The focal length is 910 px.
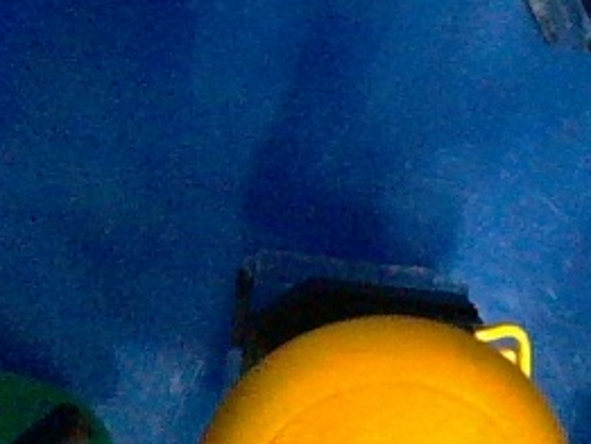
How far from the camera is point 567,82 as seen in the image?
0.161 m

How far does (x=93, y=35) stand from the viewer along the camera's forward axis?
15.6 cm

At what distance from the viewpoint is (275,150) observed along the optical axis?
159 millimetres

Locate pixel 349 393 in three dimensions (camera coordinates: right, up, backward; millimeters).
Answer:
(5, -16, -86)

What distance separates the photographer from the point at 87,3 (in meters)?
0.155

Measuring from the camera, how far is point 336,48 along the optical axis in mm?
158

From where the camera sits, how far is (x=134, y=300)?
15.9 centimetres

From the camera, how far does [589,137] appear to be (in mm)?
162

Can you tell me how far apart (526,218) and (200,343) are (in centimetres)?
6.3

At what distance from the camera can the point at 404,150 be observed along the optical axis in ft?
0.525

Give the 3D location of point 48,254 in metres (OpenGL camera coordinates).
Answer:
(-0.042, -0.006, -0.158)

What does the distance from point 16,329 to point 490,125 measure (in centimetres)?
9.0

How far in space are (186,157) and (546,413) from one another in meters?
0.087

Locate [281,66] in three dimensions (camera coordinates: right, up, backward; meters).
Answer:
(-0.002, 0.027, -0.158)

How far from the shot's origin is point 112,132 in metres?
0.157

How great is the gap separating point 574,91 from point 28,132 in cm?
9.6

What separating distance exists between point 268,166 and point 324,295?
35mm
